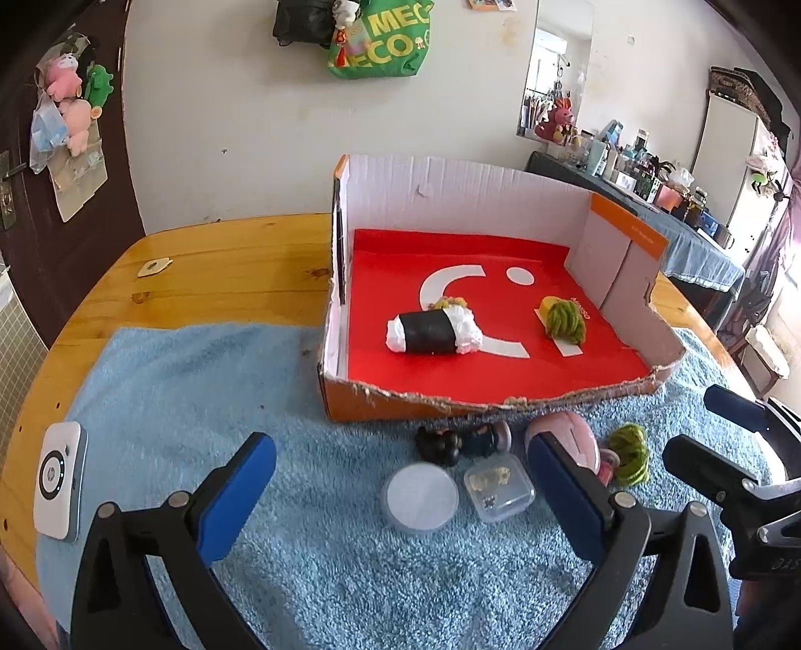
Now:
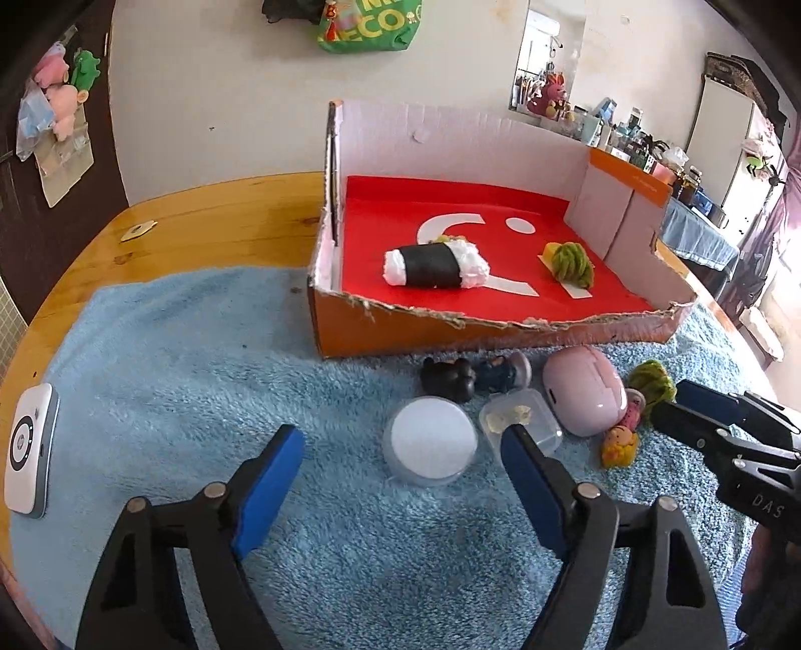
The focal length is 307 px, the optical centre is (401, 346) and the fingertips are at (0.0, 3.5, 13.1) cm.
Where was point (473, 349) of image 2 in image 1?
[463, 415]
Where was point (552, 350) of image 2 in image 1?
[536, 414]
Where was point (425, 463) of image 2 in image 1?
[414, 517]
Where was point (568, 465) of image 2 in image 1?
[535, 522]
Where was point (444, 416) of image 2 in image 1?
[432, 479]
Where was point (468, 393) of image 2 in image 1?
[453, 459]
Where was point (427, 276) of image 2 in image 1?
[426, 344]
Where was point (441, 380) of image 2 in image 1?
[431, 448]
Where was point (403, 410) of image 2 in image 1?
[398, 473]
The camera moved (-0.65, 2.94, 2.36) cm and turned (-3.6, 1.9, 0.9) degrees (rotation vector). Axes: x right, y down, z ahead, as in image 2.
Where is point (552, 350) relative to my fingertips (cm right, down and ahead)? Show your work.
Match in image 1: (536, 414)
Lens distortion: too large to triangulate
Depth by eye ≈ 16.7 cm
Right of the camera ≈ 9.0 cm
Down from the camera ≈ 0.3 cm
Offset = (right, down, depth) - fingertips = (9.0, 0.3, 16.7) - (0.0, 3.5, 13.1) = (9.0, -3.2, 3.6) cm
Between the fingers? no
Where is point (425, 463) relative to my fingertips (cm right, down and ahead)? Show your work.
Match in image 1: (414, 517)
Lens distortion: too large to triangulate
Depth by eye ≈ 11.6 cm
Right of the camera ≈ 0.9 cm
Down from the camera ≈ 4.7 cm
Offset = (right, down, depth) - fingertips = (0.9, 4.7, 11.6) - (0.0, 3.5, 13.1) = (0.9, 1.2, -1.5) cm
Between the fingers? yes
